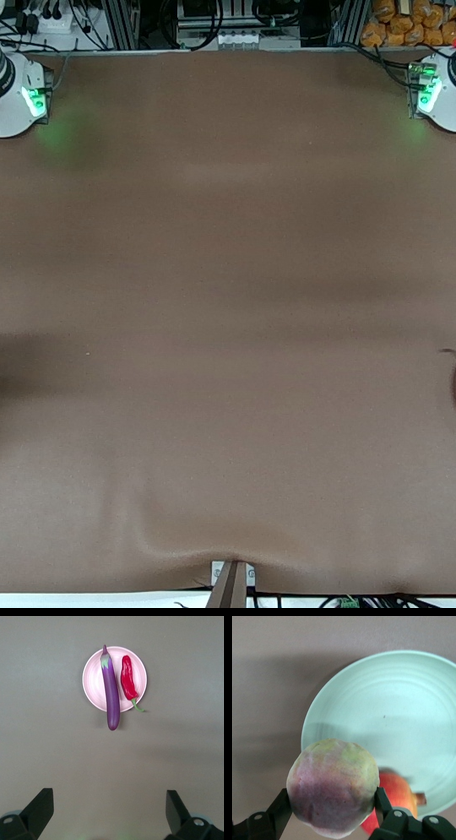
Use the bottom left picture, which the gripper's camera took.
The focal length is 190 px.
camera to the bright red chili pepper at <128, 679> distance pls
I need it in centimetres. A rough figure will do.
Estimated at 58 cm.
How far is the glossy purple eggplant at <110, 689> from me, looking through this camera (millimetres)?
It's about 569 mm away.
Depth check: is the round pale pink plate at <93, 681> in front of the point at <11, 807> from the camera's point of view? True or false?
True.
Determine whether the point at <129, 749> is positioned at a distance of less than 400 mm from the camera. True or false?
False.
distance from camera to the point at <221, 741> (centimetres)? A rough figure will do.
Maybe 63 cm.
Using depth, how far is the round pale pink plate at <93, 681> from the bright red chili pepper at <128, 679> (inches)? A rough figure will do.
It's about 5 in.
